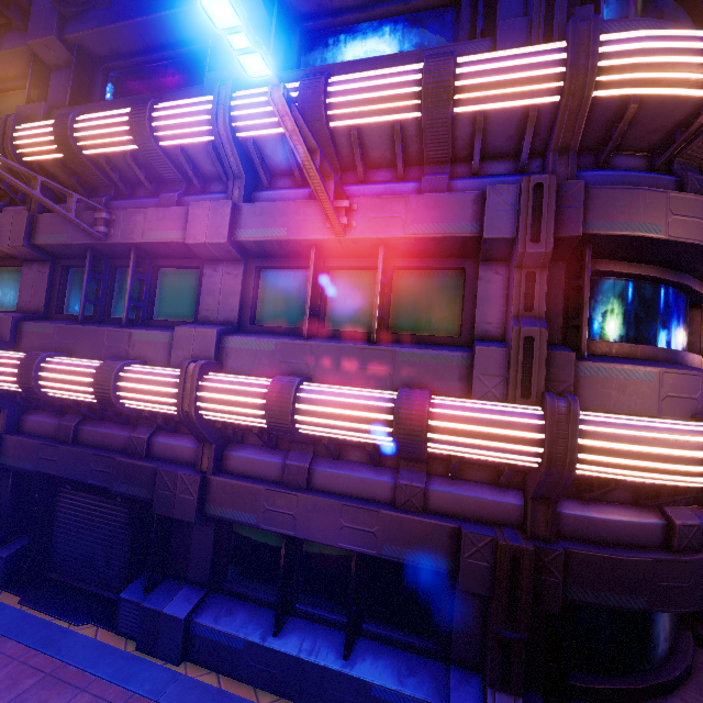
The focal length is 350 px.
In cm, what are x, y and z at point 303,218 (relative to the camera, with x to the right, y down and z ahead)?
(-79, -221, 581)

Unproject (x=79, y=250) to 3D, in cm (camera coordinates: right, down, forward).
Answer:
(-579, -214, 748)

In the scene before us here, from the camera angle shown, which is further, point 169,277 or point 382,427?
point 169,277

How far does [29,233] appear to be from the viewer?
7504 millimetres

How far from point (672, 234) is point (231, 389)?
6423 millimetres

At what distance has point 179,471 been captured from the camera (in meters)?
5.94

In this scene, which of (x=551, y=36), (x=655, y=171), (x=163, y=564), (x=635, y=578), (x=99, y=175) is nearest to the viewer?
(x=635, y=578)

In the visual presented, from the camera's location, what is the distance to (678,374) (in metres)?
4.52

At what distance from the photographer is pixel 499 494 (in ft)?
16.4

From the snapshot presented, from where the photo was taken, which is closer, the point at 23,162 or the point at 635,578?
the point at 635,578

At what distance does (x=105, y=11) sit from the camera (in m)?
7.49

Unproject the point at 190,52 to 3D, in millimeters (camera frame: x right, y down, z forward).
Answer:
(-3466, -6447, 7570)

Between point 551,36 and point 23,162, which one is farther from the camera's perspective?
point 23,162

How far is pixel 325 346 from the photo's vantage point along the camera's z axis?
5.52 m

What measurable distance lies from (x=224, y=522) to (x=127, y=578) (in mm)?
2280

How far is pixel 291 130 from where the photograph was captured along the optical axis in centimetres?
382

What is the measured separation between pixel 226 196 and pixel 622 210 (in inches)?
249

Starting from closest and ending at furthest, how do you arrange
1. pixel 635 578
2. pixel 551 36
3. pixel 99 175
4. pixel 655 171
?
1. pixel 635 578
2. pixel 551 36
3. pixel 655 171
4. pixel 99 175

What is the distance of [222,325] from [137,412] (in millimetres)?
2169

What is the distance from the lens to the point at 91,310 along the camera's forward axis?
25.8 ft

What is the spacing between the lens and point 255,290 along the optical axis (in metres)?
6.65

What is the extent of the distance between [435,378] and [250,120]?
16.5 ft

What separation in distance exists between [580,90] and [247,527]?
826 cm
